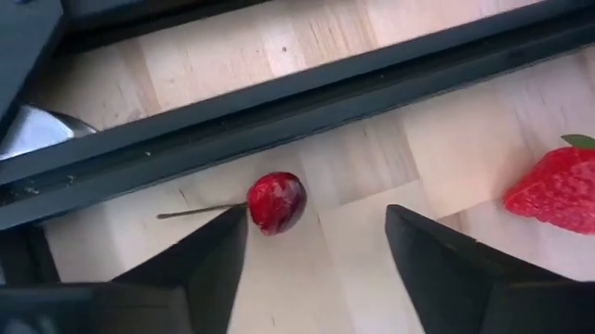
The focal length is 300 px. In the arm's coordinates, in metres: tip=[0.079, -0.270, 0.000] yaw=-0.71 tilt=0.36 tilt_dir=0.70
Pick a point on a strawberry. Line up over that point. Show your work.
Strawberry: at (550, 196)
Spot straight below the gripper: (322, 214)
Gap right in the picture: about 0.081 m
Gap up in the picture: about 0.007 m
Picture right, in the arm's axes = (cos(yaw), sin(yaw)) = (cos(-0.71), sin(-0.71)) = (0.758, -0.652)
Picture up, in the arm's axes = (-sin(yaw), cos(yaw)) = (0.652, 0.758)
Move = gap right * picture right + gap up * picture up = 0.081 * (0.758, -0.652) + 0.007 * (0.652, 0.758) = (0.066, -0.048) m
Goal = tip + move = (0.079, -0.270) + (0.066, -0.048) = (0.145, -0.318) m
Distance to move = sqrt(0.066^2 + (-0.048)^2) = 0.082 m
Already lined up (within 0.02 m)? 0.082 >= 0.02, so no
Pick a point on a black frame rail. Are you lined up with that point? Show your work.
Black frame rail: at (81, 172)
Spot straight below the gripper: (322, 214)
Gap right in the picture: about -0.079 m
Gap up in the picture: about 0.017 m
Picture right, in the arm's axes = (cos(yaw), sin(yaw)) = (cos(-0.71), sin(-0.71)) = (0.758, -0.652)
Picture up, in the arm's axes = (-sin(yaw), cos(yaw)) = (0.652, 0.758)
Move = gap right * picture right + gap up * picture up = -0.079 * (0.758, -0.652) + 0.017 * (0.652, 0.758) = (-0.049, 0.064) m
Goal = tip + move = (0.079, -0.270) + (-0.049, 0.064) = (0.030, -0.206) m
Distance to move = sqrt((-0.049)^2 + 0.064^2) = 0.081 m
Lined up (within 0.02 m)? 0.081 >= 0.02, so no
